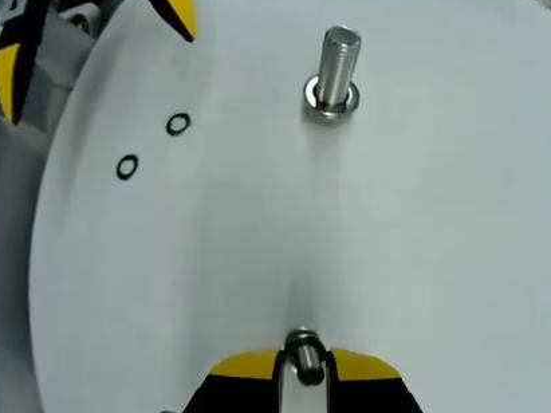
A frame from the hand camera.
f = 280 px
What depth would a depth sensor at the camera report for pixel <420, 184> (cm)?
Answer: around 16.5 cm
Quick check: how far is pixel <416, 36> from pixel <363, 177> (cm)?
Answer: around 16.8 cm
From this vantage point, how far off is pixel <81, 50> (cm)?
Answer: around 22.0 cm
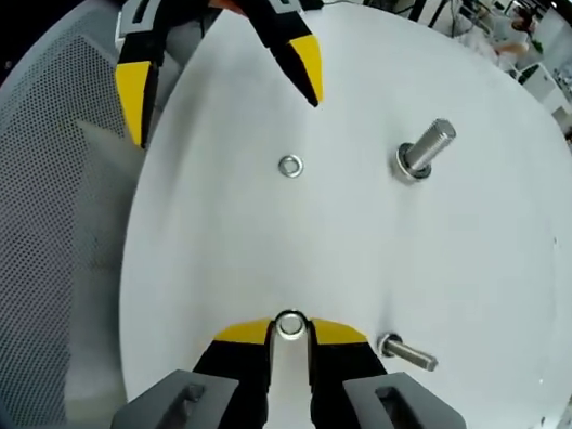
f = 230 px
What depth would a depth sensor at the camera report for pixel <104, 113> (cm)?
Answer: around 18.7 cm
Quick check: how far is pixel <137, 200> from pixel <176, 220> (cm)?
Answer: around 4.5 cm
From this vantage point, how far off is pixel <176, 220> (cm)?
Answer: around 16.2 cm
